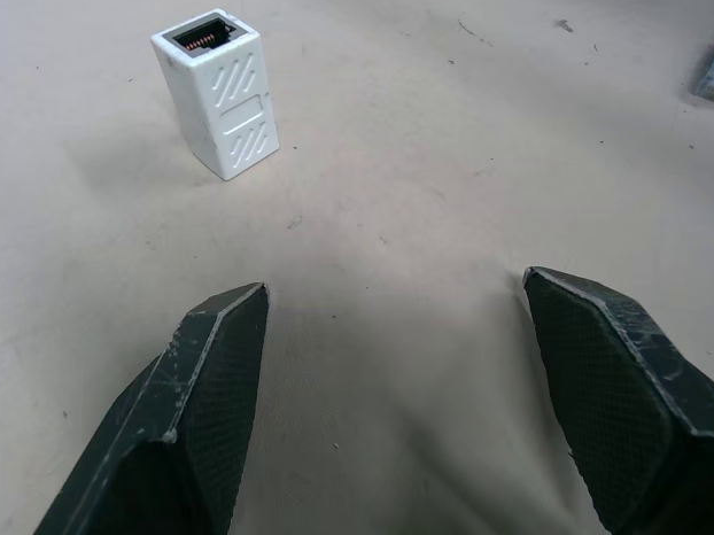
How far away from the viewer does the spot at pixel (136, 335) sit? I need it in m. 0.104 m
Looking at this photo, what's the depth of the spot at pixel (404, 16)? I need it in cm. 17.7 cm
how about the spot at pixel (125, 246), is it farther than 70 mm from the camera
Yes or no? yes
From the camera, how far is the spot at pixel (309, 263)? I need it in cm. 11.5 cm
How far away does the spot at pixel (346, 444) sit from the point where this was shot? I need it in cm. 8.9 cm
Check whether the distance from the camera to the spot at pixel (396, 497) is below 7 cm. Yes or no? no
